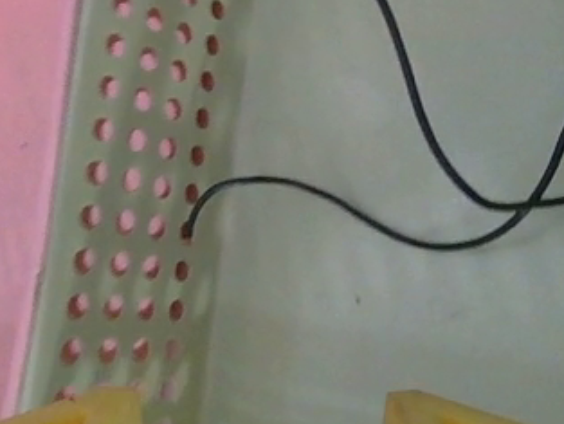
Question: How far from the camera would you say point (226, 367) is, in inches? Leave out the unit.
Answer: 10.9

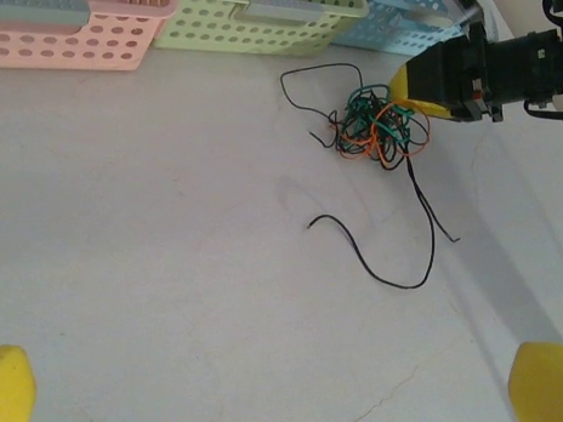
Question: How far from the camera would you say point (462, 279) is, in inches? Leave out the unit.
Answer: 19.6

